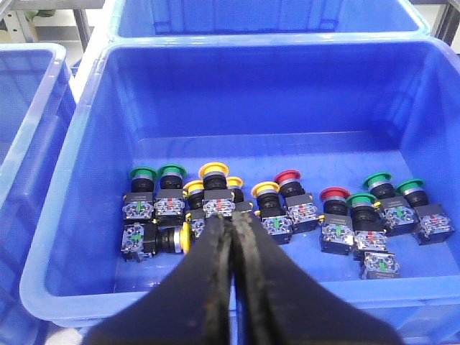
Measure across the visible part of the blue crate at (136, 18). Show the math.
Actual size ≈ 42.4 cm
Edges: (111, 20), (422, 18)
Size in the image = √((422 - 111)² + (20 - 18)²) = 311 px
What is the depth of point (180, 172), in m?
0.47
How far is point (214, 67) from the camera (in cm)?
45.6
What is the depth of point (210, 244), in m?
0.10
